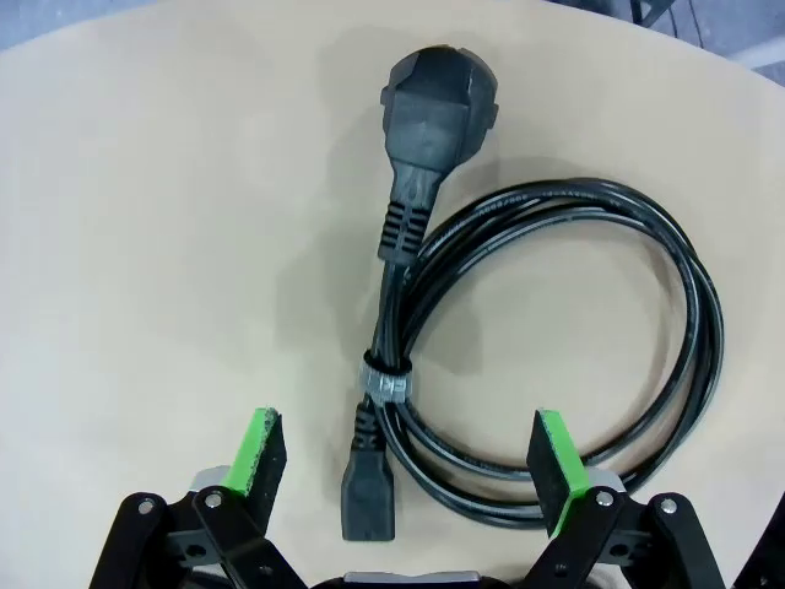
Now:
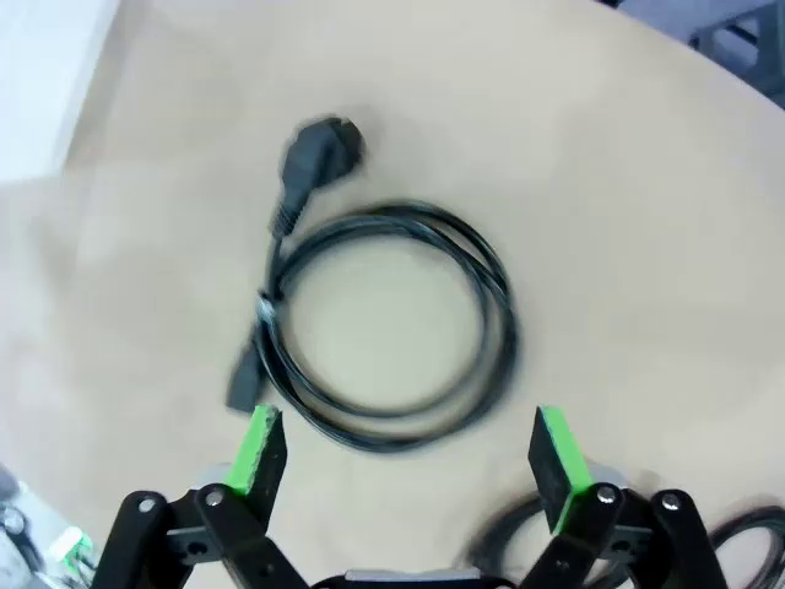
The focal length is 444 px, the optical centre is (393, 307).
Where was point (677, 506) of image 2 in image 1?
on the gripper
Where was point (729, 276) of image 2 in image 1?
[170, 311]
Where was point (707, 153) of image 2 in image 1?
[83, 164]
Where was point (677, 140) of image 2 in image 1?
[50, 173]
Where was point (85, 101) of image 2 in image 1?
out of view
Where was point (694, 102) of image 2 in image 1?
[59, 110]
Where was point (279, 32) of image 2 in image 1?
out of view
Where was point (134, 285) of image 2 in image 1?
out of view
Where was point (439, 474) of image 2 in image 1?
[71, 554]
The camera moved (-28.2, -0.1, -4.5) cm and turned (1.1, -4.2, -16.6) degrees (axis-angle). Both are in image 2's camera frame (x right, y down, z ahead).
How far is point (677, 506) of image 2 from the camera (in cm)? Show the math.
Same point in image 1: it moves with the camera, so can't triangulate
Estimated depth ≈ 8.5 cm
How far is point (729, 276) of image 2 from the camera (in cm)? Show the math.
Same point in image 1: (170, 311)
Lens distortion: too large to triangulate
Estimated depth ≈ 21.7 cm
